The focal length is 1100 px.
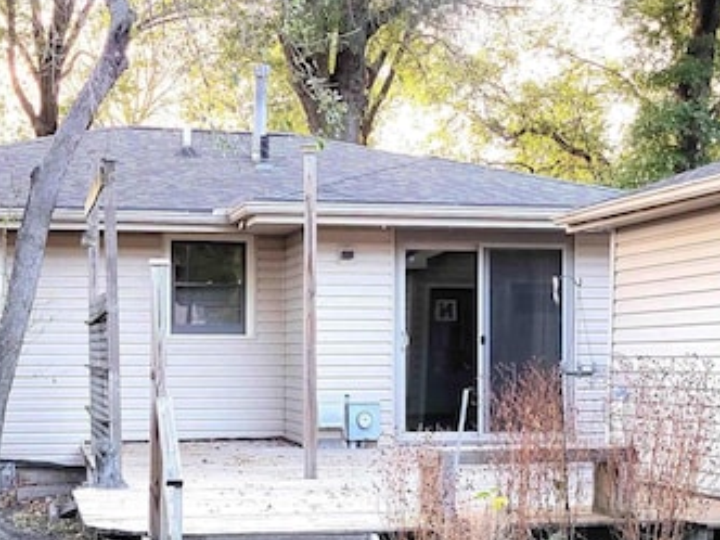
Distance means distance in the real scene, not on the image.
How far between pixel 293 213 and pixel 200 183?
1.86m

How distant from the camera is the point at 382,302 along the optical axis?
10.5 meters

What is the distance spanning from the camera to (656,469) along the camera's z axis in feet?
20.1

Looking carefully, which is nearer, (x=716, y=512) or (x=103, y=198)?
(x=716, y=512)

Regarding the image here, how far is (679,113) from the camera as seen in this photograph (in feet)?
57.5

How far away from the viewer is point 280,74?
2019 centimetres

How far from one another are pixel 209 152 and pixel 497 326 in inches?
150

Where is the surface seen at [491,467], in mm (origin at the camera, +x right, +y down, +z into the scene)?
(753, 1134, 6353)

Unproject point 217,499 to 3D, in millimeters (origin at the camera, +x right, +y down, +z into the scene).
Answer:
(-890, 1440, 6875)

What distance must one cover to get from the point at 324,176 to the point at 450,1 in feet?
12.5

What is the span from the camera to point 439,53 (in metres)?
15.6

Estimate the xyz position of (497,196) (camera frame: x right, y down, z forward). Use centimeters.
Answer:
(133, -71, 1076)

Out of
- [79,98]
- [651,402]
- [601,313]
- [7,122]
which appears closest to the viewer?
[651,402]

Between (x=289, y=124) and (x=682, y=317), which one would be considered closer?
(x=682, y=317)

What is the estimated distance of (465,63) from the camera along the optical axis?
9.89 metres

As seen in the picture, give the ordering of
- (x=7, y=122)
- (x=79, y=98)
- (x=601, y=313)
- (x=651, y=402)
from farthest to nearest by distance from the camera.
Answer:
(x=7, y=122), (x=601, y=313), (x=79, y=98), (x=651, y=402)

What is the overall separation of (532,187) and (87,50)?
4.78m

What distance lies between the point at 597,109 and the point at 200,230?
1331 cm

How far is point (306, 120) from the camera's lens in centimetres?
2081

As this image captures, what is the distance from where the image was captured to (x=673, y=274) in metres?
7.91

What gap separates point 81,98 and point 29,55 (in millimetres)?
9443

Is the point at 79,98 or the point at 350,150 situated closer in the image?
the point at 79,98

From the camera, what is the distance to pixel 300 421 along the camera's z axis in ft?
33.8
